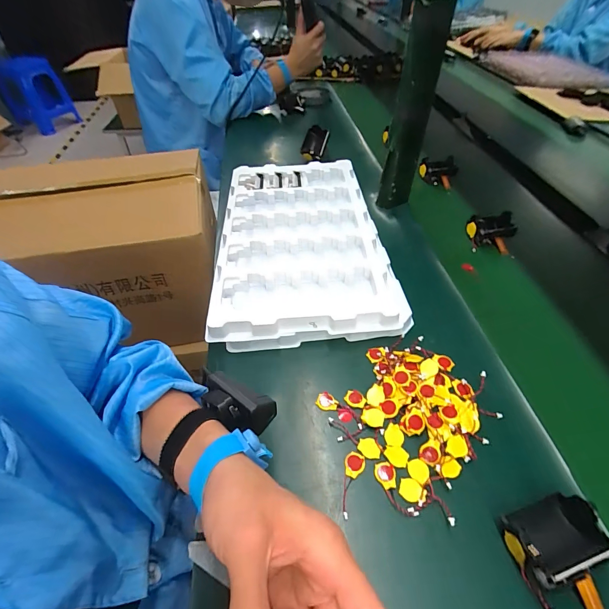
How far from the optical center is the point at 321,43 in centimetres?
89.0

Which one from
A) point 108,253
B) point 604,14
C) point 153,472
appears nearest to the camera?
point 153,472

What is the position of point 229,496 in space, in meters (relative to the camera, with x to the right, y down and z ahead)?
(-0.045, 0.116, 0.207)

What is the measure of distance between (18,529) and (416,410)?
1.082ft

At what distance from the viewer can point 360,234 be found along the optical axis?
0.54 meters

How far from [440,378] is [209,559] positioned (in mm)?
296

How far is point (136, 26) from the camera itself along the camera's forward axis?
1.14m

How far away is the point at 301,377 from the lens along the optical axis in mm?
422

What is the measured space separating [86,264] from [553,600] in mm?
670

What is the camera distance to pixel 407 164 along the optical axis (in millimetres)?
567

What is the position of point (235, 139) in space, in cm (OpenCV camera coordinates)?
(-21.4, -51.2, 106.7)

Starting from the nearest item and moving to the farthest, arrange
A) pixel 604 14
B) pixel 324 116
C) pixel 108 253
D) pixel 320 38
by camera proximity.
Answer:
pixel 108 253, pixel 320 38, pixel 324 116, pixel 604 14

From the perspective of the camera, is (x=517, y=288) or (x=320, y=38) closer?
(x=517, y=288)

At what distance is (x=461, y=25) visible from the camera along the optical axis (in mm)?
1435

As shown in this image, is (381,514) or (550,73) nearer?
(381,514)

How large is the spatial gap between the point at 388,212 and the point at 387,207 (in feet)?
0.04

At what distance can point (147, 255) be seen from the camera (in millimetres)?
546

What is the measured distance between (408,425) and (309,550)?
0.21 metres

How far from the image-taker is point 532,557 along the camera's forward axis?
26.9 cm

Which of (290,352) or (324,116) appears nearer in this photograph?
(290,352)

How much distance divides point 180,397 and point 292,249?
0.983 feet

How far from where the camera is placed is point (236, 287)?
1.609 feet

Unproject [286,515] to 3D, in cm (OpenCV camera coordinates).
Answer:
(-1.0, 12.1, 19.7)
